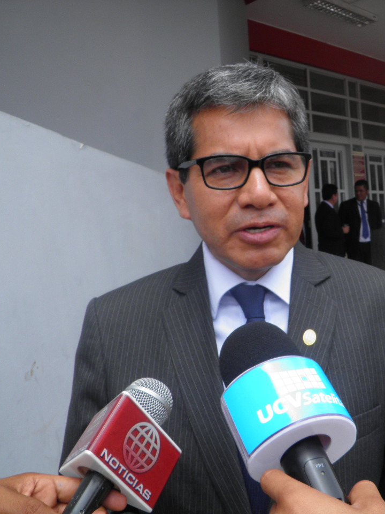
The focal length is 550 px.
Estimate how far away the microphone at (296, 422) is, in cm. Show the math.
Edges: (263, 321), (331, 496)
Actual span across the view ≈ 17.4 cm
Apparent span = √((331 − 263)² + (496 − 321)²) = 188 px
Distance = focal length × actual span / apparent span = 550 × 17.4 / 188 = 50.9 cm
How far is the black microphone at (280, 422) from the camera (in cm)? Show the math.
Edges: (265, 322), (332, 496)
Actual span across the view ≈ 17.3 cm
Apparent span = √((332 − 265)² + (496 − 322)²) = 186 px
Distance = focal length × actual span / apparent span = 550 × 17.3 / 186 = 51.2 cm
